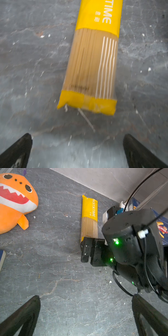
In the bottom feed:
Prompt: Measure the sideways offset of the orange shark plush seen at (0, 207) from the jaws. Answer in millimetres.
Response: 234 millimetres left.

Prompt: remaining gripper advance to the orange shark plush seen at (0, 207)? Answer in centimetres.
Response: Looks like 21.9 centimetres.

